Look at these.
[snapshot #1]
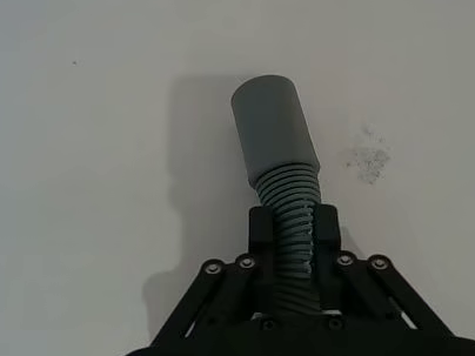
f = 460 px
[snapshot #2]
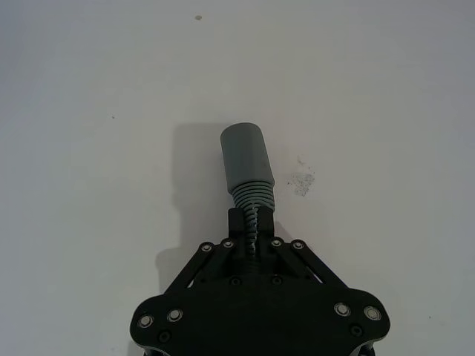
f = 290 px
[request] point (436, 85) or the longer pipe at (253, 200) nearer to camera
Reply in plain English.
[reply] The longer pipe at (253, 200) is nearer the lens.
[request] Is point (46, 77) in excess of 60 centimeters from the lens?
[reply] no
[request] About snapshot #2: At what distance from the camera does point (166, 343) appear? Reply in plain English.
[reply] That's 9.5 centimeters.
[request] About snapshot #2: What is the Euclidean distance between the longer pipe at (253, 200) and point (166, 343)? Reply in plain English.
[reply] I'd say 9.2 centimeters.
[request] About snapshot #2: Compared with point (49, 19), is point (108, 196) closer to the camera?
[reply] yes
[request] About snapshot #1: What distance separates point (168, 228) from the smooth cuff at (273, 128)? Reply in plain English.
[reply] Straight line: 6.7 centimeters.
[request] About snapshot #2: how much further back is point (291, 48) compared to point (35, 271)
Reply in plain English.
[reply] My estimate is 6.8 centimeters.
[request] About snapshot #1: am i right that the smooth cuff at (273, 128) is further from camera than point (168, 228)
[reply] no
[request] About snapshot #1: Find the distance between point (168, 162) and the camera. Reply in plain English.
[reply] 21.9 centimeters.
